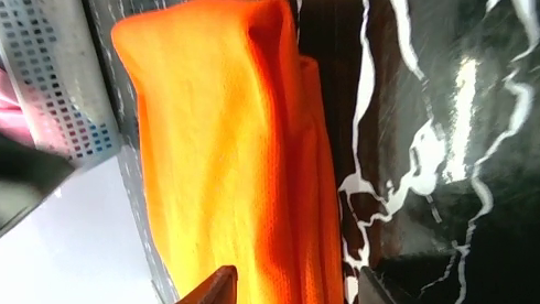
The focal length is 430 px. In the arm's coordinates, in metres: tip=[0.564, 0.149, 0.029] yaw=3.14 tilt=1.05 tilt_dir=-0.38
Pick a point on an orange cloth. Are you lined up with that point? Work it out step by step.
Orange cloth: at (238, 164)
Spot straight below the gripper: (301, 271)
Error right in the image ≈ -0.034 m
Error up in the image ≈ 0.029 m
Image right, in the arm's axes = (cos(yaw), sin(yaw)) = (cos(3.14), sin(3.14)) = (-1.000, 0.002)
Image up, in the arm's axes = (-sin(yaw), cos(yaw)) = (-0.002, -1.000)
Move = error right × image right + error up × image up = -0.034 × (-1.000, 0.002) + 0.029 × (-0.002, -1.000) = (0.034, -0.029) m
New position = tip + move = (0.564, 0.149) + (0.034, -0.029) = (0.598, 0.120) m
Distance to move = √(0.034² + (-0.029)²) = 0.045 m
Lined up (within 0.02 m)? 0.045 ≥ 0.02, so no
